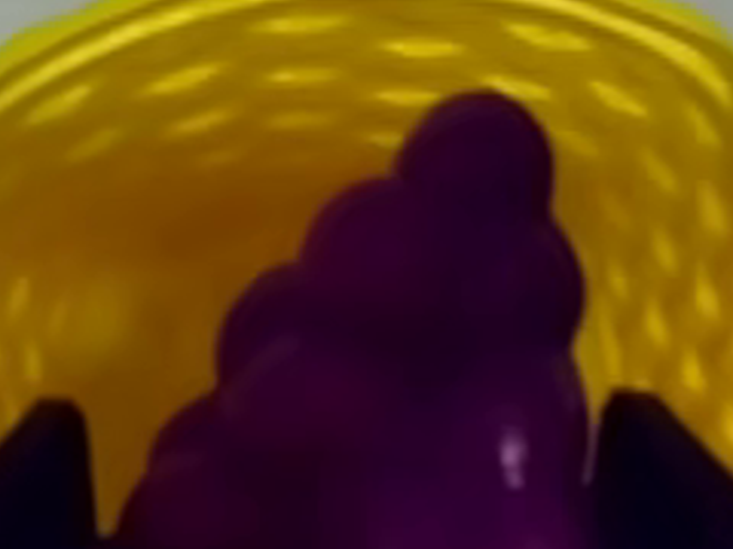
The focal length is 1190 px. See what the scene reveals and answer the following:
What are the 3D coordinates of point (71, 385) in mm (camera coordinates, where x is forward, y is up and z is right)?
(273, -27, -69)

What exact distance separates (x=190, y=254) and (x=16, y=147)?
66mm

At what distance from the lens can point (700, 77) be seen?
225 mm

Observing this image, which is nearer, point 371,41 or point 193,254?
point 371,41

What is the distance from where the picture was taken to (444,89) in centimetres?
26.4

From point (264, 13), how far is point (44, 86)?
0.045 metres

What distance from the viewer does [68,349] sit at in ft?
0.887

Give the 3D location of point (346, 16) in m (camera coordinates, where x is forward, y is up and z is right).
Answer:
(0.235, 0.052, -0.004)

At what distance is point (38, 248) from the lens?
25.4 cm

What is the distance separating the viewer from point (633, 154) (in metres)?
0.252

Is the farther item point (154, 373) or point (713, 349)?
point (154, 373)

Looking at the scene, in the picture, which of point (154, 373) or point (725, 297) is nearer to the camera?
point (725, 297)

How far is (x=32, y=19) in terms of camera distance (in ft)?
1.040

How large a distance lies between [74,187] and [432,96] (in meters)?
0.082

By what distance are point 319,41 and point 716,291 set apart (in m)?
0.098

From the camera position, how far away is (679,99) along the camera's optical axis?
23.3cm

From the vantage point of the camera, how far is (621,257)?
0.883 ft
